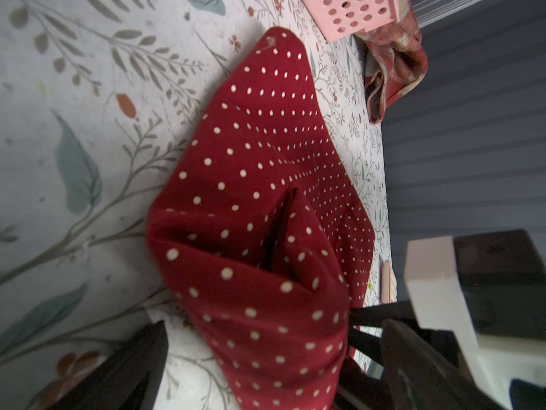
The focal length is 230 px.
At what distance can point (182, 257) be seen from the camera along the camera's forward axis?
8.7 cm

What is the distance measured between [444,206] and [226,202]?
24.89 inches

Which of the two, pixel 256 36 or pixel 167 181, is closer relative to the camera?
pixel 167 181

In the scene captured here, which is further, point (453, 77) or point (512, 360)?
point (453, 77)

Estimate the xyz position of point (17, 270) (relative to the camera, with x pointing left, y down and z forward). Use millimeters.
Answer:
(74, 18, 66)

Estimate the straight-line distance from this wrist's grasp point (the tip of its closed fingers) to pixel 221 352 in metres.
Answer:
0.025

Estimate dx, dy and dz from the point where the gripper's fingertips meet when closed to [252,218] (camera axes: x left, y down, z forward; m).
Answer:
(0.010, -0.044, 0.025)

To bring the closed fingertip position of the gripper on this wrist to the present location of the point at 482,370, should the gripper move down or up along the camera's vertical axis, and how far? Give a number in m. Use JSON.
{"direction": "down", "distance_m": 0.023}

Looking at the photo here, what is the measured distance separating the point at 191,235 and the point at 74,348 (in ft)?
0.164

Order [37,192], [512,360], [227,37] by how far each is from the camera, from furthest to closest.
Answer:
[227,37]
[512,360]
[37,192]

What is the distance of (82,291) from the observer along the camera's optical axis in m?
0.078

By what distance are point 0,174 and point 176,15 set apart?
0.101 meters

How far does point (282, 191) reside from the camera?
14.3 centimetres

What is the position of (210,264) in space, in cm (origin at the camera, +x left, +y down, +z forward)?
(2.4, 2.1, 8.7)

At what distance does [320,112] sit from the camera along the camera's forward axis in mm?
215

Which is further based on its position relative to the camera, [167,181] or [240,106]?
[240,106]

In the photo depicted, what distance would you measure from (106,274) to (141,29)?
9.8 cm

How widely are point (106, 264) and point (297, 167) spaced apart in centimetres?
13.8

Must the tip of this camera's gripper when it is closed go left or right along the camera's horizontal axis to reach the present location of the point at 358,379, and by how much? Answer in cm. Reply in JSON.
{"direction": "right", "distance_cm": 5.8}

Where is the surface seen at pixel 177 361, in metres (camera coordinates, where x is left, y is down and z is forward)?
(0.043, 0.067, 0.104)

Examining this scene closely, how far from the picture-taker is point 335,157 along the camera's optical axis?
256 mm

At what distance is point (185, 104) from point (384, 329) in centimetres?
13.4

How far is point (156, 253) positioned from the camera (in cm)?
8.7

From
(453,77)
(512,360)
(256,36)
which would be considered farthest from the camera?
(453,77)

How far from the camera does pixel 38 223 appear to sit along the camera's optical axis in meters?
0.070

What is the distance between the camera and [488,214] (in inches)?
20.47

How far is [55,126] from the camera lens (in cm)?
7.5
